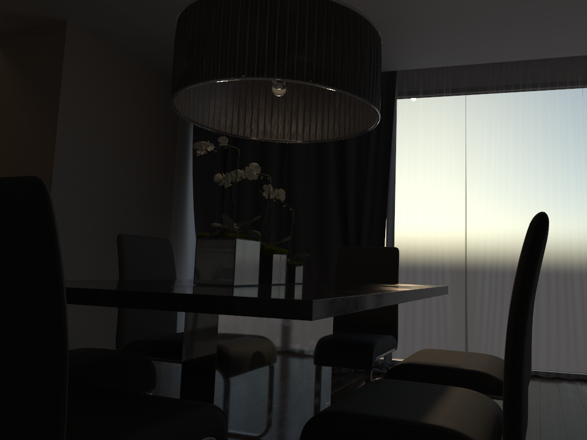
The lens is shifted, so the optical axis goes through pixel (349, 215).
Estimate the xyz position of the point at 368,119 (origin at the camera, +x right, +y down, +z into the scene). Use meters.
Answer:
(0.08, -0.38, 2.01)

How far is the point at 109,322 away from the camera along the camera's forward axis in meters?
3.90

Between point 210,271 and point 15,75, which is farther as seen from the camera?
point 15,75

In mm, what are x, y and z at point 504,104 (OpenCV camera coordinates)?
(1372, -972, 4438)

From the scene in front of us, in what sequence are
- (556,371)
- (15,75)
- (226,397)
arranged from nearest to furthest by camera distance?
1. (226,397)
2. (15,75)
3. (556,371)

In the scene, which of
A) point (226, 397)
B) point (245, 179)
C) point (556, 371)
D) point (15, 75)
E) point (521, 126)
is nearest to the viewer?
point (226, 397)

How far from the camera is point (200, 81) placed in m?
1.64

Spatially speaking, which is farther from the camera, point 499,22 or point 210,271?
point 499,22

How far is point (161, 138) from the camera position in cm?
452

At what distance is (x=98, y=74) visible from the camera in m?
3.80

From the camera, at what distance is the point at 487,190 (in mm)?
4308

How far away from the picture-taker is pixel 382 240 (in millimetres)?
4410

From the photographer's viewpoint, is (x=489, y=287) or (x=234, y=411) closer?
(x=234, y=411)

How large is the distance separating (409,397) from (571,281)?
3.27m

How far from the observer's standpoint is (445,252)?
438cm

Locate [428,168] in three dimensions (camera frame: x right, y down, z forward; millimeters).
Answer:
(714, -421, 4527)

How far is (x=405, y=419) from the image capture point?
1144mm

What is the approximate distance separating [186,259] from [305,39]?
3698 mm

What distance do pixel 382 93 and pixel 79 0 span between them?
243 centimetres

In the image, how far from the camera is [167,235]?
459cm

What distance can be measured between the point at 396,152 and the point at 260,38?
3.13 metres

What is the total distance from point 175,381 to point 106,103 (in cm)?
216

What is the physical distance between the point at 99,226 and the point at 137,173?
0.60m
